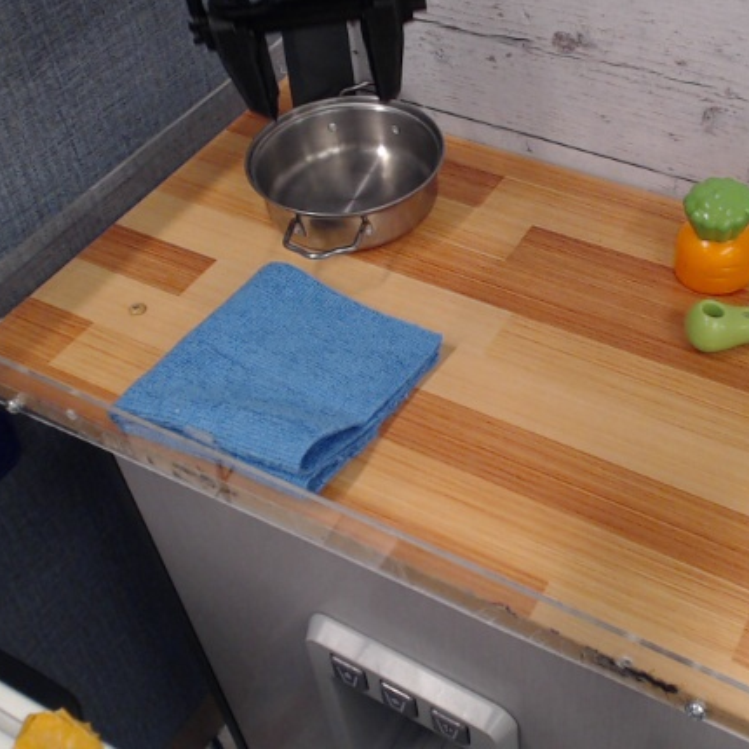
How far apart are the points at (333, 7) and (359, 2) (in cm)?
1.1
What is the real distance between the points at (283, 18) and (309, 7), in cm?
1.2
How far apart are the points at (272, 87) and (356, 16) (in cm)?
5.9
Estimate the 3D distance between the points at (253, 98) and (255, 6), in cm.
3.9
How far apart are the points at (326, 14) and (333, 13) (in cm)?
0.3
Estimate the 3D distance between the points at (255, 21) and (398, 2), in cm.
6.2
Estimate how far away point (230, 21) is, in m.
0.44
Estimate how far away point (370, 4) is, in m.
0.45
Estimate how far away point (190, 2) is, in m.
0.44
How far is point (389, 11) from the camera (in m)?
0.44
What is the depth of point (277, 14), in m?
0.45
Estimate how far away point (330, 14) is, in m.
0.45
